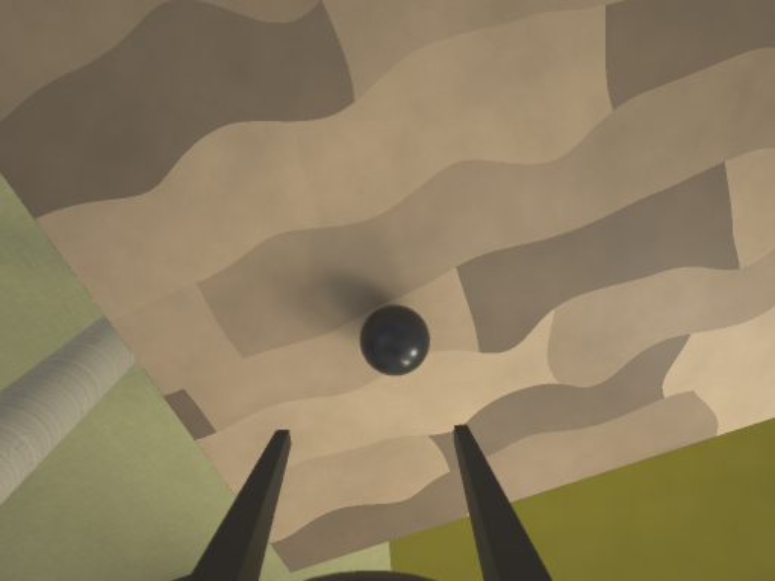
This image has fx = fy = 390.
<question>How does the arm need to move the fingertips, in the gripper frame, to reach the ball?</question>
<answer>right by 11 millimetres / up by 9 millimetres / forward by 56 millimetres</answer>
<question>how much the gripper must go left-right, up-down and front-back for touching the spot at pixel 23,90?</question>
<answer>left by 159 millimetres / up by 126 millimetres / forward by 85 millimetres</answer>
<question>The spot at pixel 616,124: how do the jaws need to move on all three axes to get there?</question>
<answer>right by 129 millimetres / up by 112 millimetres / forward by 101 millimetres</answer>
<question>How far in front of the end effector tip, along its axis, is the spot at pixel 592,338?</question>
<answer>101 millimetres</answer>
